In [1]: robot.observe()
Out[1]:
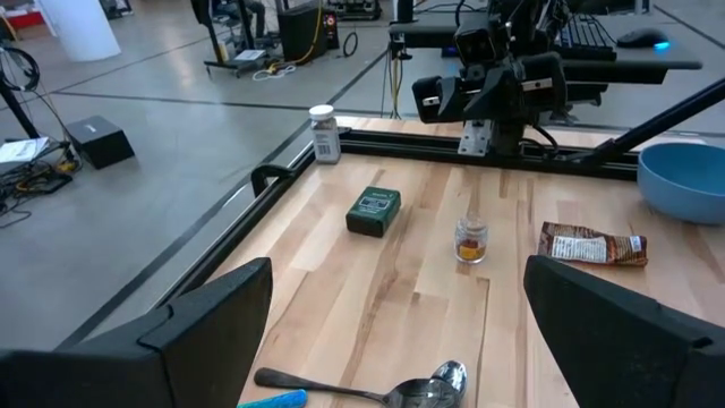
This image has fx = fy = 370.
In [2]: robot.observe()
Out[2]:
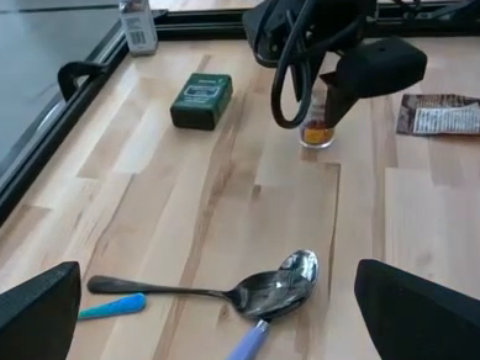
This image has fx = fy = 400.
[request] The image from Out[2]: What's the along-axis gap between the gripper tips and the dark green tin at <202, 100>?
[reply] 42.3 centimeters
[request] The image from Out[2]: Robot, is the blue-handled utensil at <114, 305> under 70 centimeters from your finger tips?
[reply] yes
